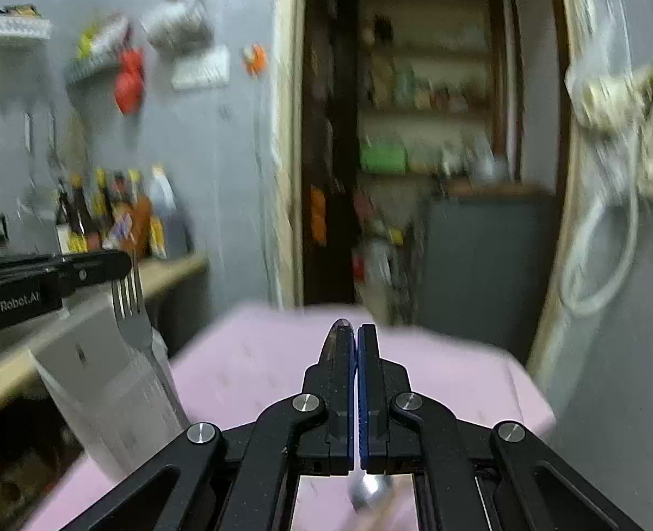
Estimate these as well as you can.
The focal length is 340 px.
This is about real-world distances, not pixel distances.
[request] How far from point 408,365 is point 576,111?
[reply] About 63.4 cm.
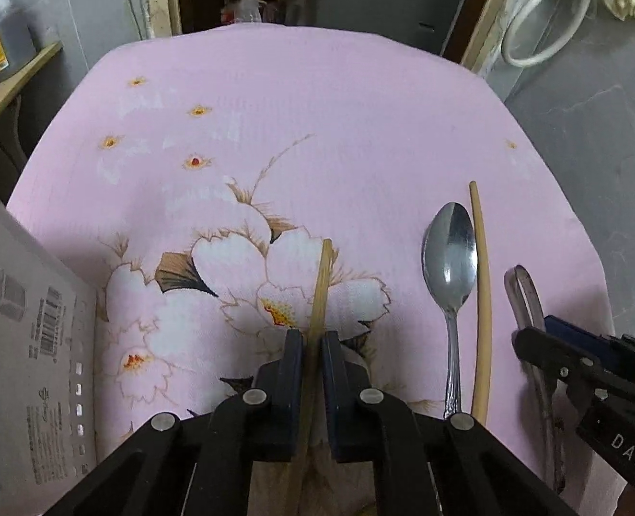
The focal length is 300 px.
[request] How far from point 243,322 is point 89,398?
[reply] About 8.7 cm.
